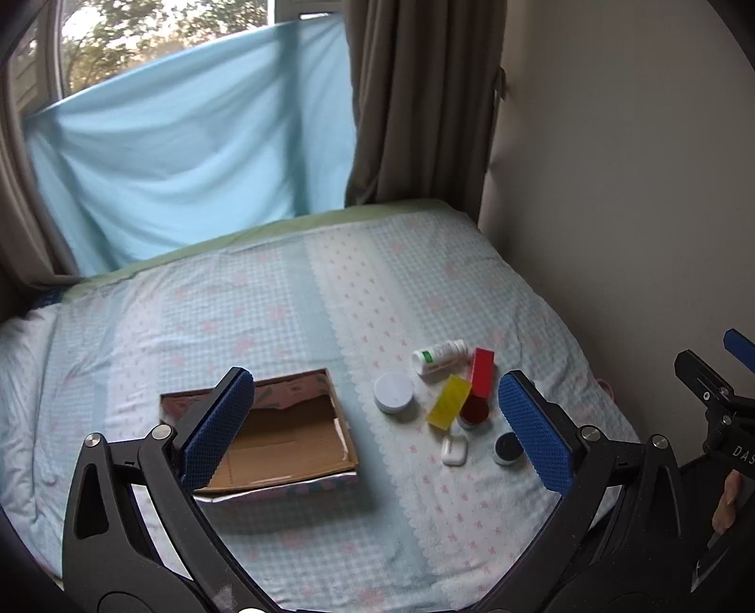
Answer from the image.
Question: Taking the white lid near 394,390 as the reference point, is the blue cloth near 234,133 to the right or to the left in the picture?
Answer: left

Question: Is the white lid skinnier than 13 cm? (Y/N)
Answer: Y

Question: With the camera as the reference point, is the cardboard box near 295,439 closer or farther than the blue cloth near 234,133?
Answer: closer

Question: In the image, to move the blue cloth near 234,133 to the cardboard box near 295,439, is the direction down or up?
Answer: down

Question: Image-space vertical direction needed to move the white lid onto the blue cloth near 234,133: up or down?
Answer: up

